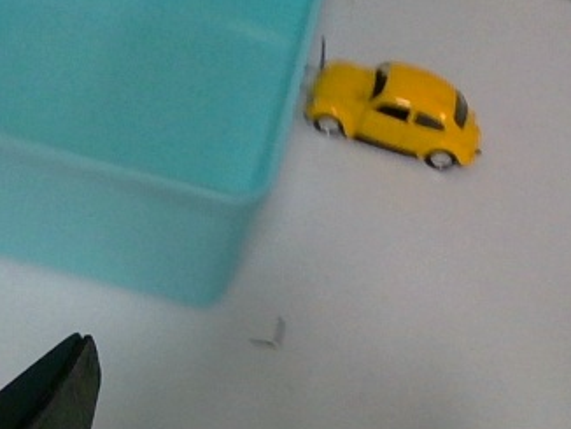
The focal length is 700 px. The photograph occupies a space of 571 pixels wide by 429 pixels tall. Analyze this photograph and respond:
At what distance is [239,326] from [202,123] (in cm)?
12.5

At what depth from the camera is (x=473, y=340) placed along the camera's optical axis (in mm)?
359

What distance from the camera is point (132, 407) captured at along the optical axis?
0.304 meters

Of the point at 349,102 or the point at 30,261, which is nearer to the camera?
the point at 30,261

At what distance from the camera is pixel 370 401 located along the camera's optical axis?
0.328 m

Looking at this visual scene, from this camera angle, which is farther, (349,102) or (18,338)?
(349,102)

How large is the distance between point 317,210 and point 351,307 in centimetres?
5.9

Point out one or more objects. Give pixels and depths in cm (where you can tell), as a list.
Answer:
- turquoise bin [9, 200]
- yellow beetle toy [393, 112]: 39.4 cm
- worktop [535, 342]: 36.7 cm

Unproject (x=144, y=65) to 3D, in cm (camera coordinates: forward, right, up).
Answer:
(41.3, -8.3, 8.8)

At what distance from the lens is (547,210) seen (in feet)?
1.384

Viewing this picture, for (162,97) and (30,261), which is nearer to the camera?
(30,261)

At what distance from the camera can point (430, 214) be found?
39.9 centimetres

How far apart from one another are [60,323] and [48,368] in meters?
0.241

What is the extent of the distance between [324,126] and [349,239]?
0.238ft

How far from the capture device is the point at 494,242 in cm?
39.9

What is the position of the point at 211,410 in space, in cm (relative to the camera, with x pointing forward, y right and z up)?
(31.0, -3.2, -8.6)

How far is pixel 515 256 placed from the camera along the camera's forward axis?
397mm

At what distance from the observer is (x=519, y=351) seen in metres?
0.362
